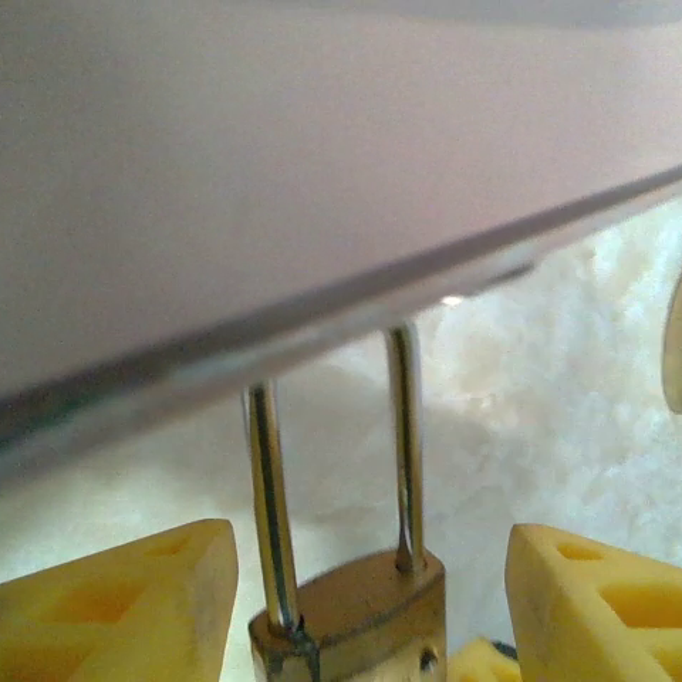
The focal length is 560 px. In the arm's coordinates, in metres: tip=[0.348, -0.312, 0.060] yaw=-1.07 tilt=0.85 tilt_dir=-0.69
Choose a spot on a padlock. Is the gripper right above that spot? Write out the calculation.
Padlock: at (350, 621)
Spot straight below the gripper: (225, 474)
Offset right in the picture ≈ -0.010 m (as if seen from straight overhead; perspective puts the point's pixel right of the landing spot)
Offset up in the picture ≈ -0.006 m
Picture right, in the arm's axes = (cos(yaw), sin(yaw)) = (cos(-1.07), sin(-1.07)) = (0.480, -0.877)
Picture up, in the arm's axes = (-sin(yaw), cos(yaw)) = (0.877, 0.480)
Move = offset right × picture right + offset up × picture up = -0.010 × (0.480, -0.877) + (-0.006) × (0.877, 0.480) = (-0.010, 0.006) m
Goal = tip + move = (0.348, -0.312) + (-0.010, 0.006) = (0.338, -0.306) m
Length of the move = √((-0.010)² + 0.006²) = 0.012 m
Lined up (within 0.02 m)? 0.012 < 0.02, so yes
